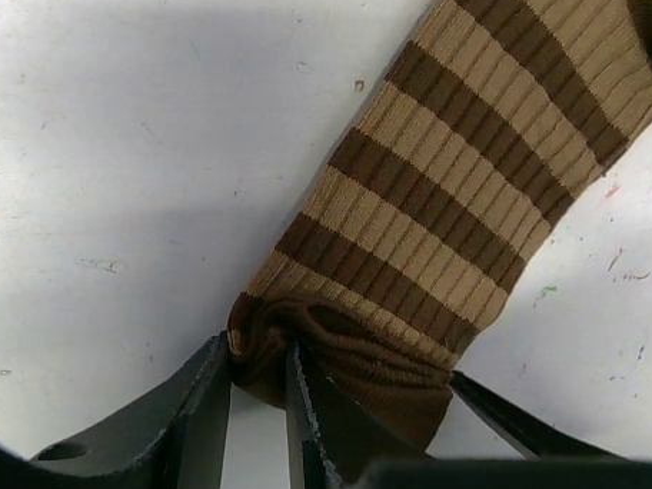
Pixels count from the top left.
Question: Please report the distance between the lens and the point at (45, 351).
1. 5.0 inches
2. 13.7 inches
3. 8.3 inches
Answer: 1. 5.0 inches

Question: In this picture, how far from the camera is the point at (75, 220)?
1. 15.0 inches
2. 4.8 inches
3. 8.5 inches
4. 26.4 inches
Answer: 2. 4.8 inches

Question: Find the distance between the point at (614, 55) and the camera.
1. 12.1 inches
2. 6.7 inches
Answer: 2. 6.7 inches

Question: Is the point at (529, 418) in front of the point at (576, 408), as seen from the camera?
1. Yes
2. No
Answer: 1. Yes

Question: From where this photo was taken, how far away is the point at (476, 408)?
1. 3.4 inches
2. 6.8 inches
3. 13.7 inches
Answer: 2. 6.8 inches

Question: For this image, determine the depth of the point at (233, 463).
1. 6.4 inches
2. 4.2 inches
Answer: 1. 6.4 inches

Question: What distance separates the point at (614, 55) from the point at (476, 408)?
1. 2.6 inches
2. 4.3 inches
Answer: 2. 4.3 inches

Question: For the log: distance between the point at (576, 408) and the point at (75, 220)?
1. 7.9 inches
2. 15.8 inches
Answer: 1. 7.9 inches

